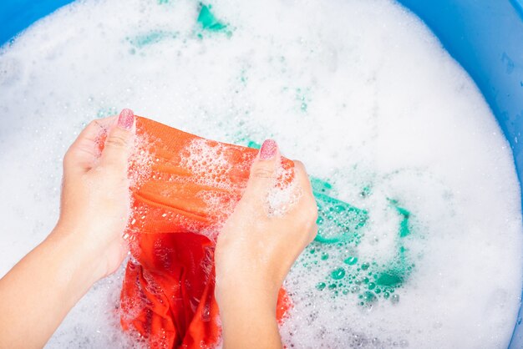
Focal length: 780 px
What is the distance between the camera and the orange cloth located at <180, 235>?
A. 83 cm B. 352 cm C. 727 cm D. 171 cm
=> A.
